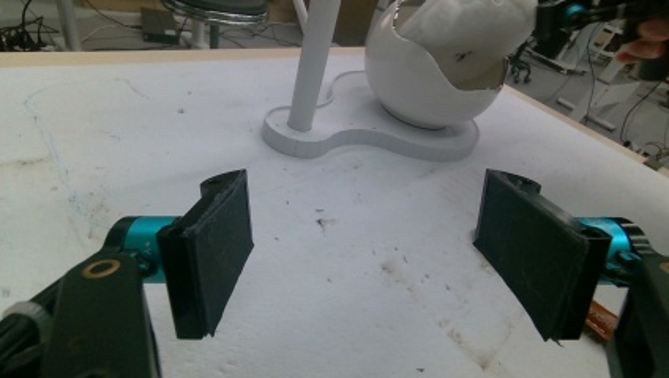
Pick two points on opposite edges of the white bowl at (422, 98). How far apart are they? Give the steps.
Real span ≈ 12.6 cm
Edge pixels: (366, 45), (487, 107)
Span in pixels = √((487 − 366)² + (107 − 45)²) = 136 px
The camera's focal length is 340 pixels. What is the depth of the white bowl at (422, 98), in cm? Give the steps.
Depth = focal length × real span / span in pixels = 340 × 12.6 / 136 = 31.5 cm
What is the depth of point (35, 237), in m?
0.17
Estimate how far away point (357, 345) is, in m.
0.17
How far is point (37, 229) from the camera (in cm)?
17.0
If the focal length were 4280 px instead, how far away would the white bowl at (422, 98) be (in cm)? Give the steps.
Depth = focal length × real span / span in pixels = 4280 × 12.6 / 136 = 396.5 cm
